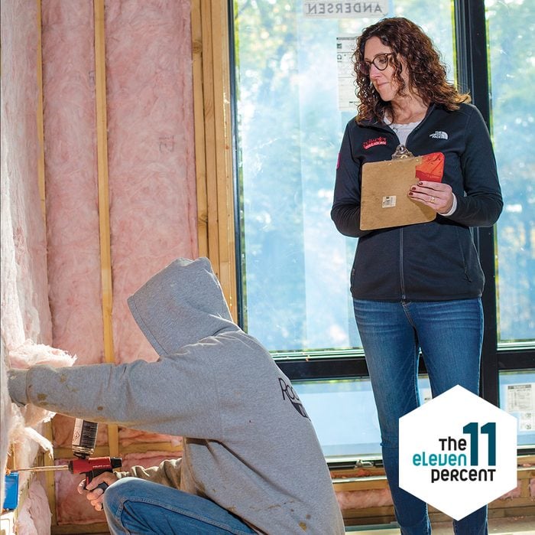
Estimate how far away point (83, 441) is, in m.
1.798
